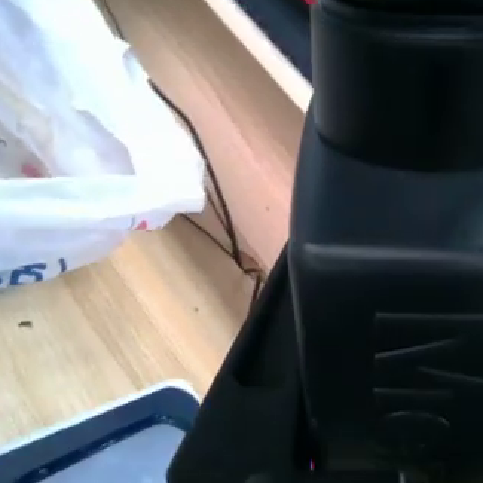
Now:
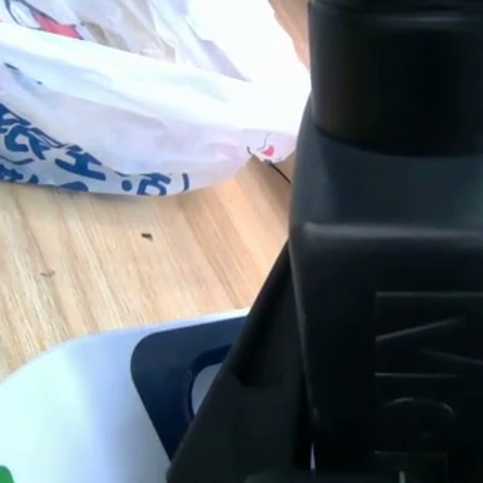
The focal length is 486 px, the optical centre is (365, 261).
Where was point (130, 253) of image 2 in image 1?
[4, 347]
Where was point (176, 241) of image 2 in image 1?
[59, 322]
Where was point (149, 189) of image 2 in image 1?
[22, 278]
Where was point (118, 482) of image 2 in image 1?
out of view
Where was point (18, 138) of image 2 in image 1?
out of view
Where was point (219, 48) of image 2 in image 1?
[95, 117]
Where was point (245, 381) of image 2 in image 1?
on the gripper
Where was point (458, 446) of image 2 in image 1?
on the gripper
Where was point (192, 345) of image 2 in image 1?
[23, 468]
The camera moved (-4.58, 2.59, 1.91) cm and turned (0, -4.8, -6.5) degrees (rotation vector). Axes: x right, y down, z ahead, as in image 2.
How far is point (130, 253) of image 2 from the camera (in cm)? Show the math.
In image 1: (4, 347)
Lens distortion: too large to triangulate
Estimated depth ≈ 21.9 cm
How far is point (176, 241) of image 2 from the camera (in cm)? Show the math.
In image 1: (59, 322)
Lens distortion: small
With the camera's turn undone = (59, 322) rotated by (0, 4.8, 6.5) degrees = (108, 288)
Parallax in x = 108 − 176 = -68 px
Pixels from centre = 108 − 365 = -257 px
Depth = (focal length × move right − pixels from centre × move ahead) / parallax = (486 × (-4.58) − (-257) × 1.91) / (-68) = (-2225.88 − (-490.87)) / (-68) = -1735.01 / (-68) = 25.5 cm
